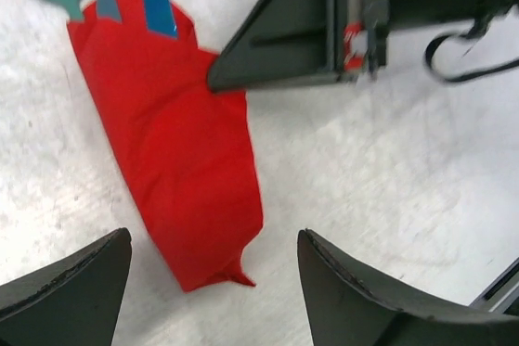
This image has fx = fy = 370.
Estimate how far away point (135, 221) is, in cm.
22.0
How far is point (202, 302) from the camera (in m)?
0.23
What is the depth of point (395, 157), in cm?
28.9
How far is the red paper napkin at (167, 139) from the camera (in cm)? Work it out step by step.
True size ≈ 8.6 cm
Endpoints: (116, 159), (246, 109)
Size in pixels = √((246 − 116)² + (159 − 109)²) = 139 px
Depth = focal length × true size ÷ size in pixels = 370 × 8.6 ÷ 139 = 22.9 cm
